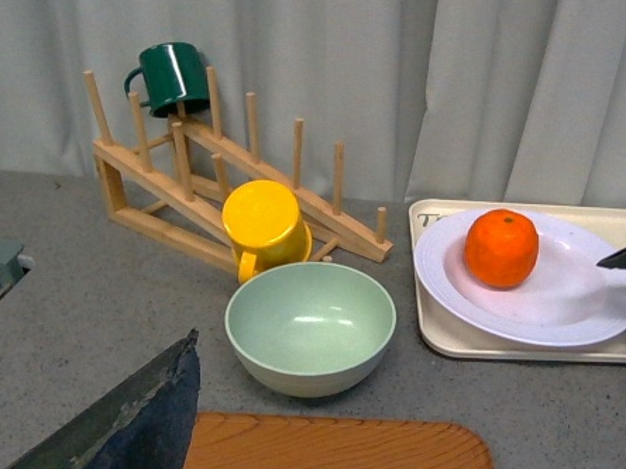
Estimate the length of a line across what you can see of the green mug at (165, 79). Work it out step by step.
True size ~ 8.0 cm
Opposite edges: (161, 44), (170, 114)
Size in pixels = sqrt((170 - 161)**2 + (114 - 44)**2) = 71 px
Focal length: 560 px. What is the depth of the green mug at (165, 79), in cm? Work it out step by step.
Depth = focal length * true size / size in pixels = 560 * 8.0 / 71 = 63.1 cm
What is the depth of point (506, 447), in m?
0.433
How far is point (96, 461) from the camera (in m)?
0.069
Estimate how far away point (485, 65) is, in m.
0.639
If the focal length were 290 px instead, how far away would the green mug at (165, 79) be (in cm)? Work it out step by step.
Depth = focal length * true size / size in pixels = 290 * 8.0 / 71 = 32.7 cm
